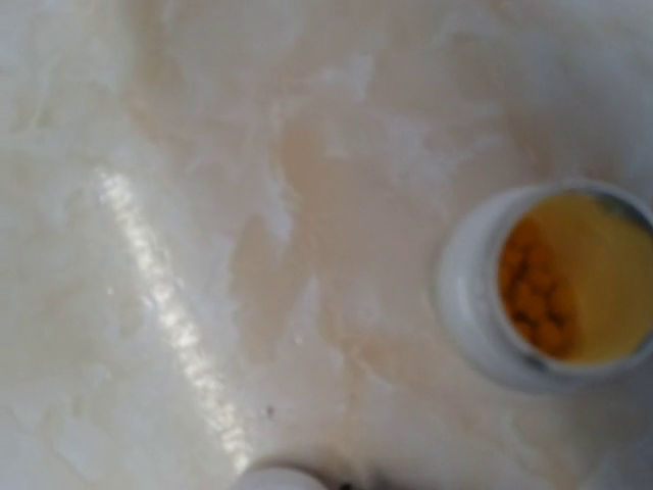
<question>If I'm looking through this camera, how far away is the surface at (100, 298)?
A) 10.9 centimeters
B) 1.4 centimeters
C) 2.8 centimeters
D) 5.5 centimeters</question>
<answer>A</answer>
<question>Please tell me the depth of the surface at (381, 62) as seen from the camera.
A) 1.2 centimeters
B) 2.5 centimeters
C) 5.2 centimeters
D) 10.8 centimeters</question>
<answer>D</answer>
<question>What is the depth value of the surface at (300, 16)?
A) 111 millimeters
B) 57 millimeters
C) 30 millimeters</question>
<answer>A</answer>
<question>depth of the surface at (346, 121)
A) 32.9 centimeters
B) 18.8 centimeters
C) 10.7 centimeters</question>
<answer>C</answer>
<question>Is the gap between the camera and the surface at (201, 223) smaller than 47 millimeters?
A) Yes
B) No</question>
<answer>B</answer>
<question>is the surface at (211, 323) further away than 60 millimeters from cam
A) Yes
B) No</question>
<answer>A</answer>
